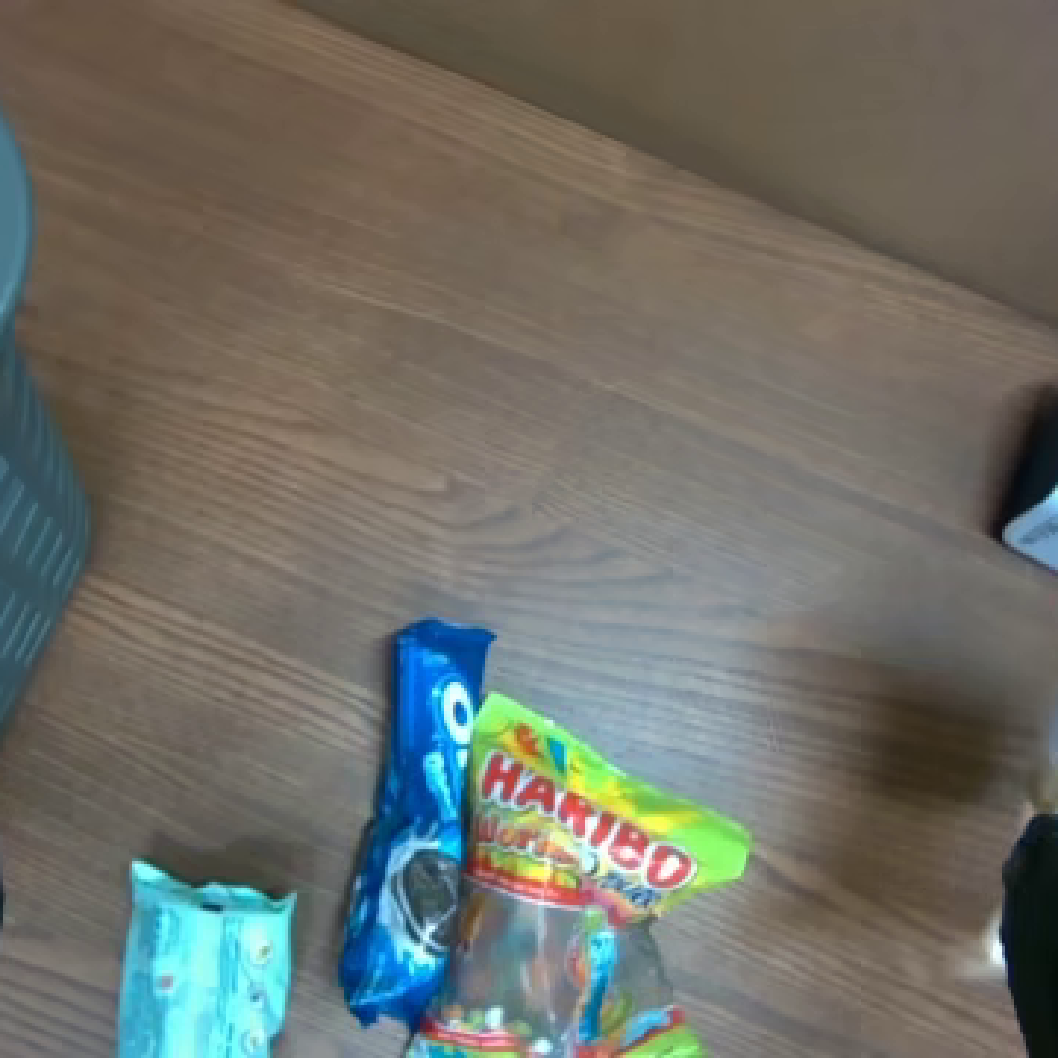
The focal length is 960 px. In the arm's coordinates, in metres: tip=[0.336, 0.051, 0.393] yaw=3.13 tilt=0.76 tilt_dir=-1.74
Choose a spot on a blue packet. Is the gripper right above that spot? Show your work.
Blue packet: pixel (404, 900)
Where the gripper would land: (363, 828)
Gap right in the image ≈ 0.019 m
Gap up in the image ≈ -0.032 m
Image right, in the arm's axes = (cos(yaw), sin(yaw)) = (cos(3.13), sin(3.13)) = (-1.000, 0.012)
Image up, in the arm's axes = (-sin(yaw), cos(yaw)) = (-0.012, -1.000)
Move = gap right * image right + gap up * image up = 0.019 * (-1.000, 0.012) + (-0.032) * (-0.012, -1.000) = (-0.019, 0.032) m
Goal = tip + move = (0.336, 0.051) + (-0.019, 0.032) = (0.317, 0.083) m
Distance to move = sqrt((-0.019)^2 + 0.032^2) = 0.037 m
Lined up (within 0.02 m)? 0.037 >= 0.02, so no
